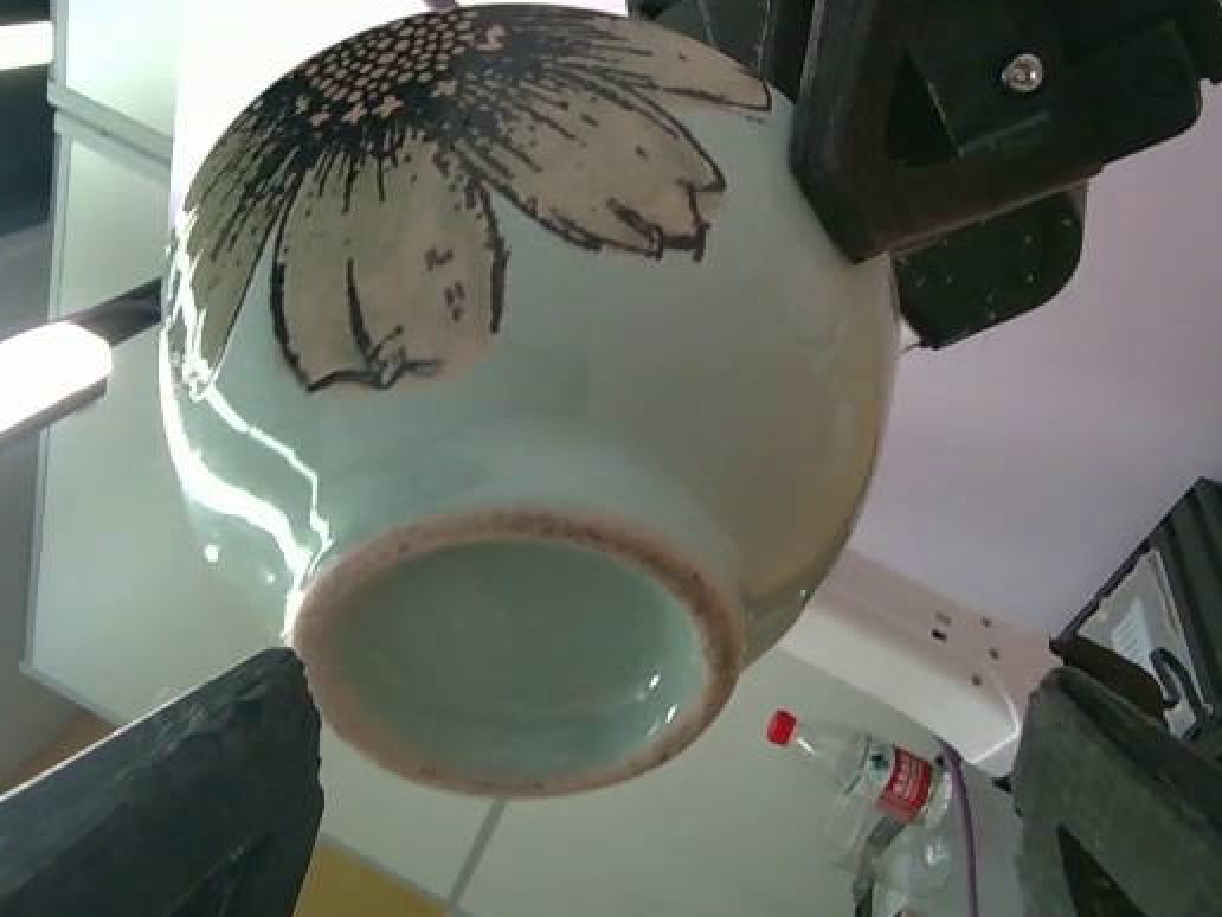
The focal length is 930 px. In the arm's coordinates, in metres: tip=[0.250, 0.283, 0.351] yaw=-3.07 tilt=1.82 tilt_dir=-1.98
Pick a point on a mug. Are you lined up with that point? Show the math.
Mug: pixel (529, 380)
Spot straight below the gripper: (676, 692)
Gap right in the picture ≈ 0.021 m, ignoring height (the point only appears left of the landing spot because of the viewpoint)
Gap up in the picture ≈ -0.001 m
Picture right, in the arm's axes = (cos(yaw), sin(yaw)) = (cos(-3.07), sin(-3.07)) = (-0.997, -0.072)
Picture up, in the arm's axes = (-sin(yaw), cos(yaw)) = (0.072, -0.997)
Move = gap right × picture right + gap up × picture up = 0.021 × (-0.997, -0.072) + (-0.001) × (0.072, -0.997) = (-0.021, -0.001) m
New position = tip + move = (0.250, 0.283) + (-0.021, -0.001) = (0.229, 0.282) m
Distance to move = √((-0.021)² + (-0.001)²) = 0.021 m
Lined up (within 0.02 m)? 0.021 ≥ 0.02, so no
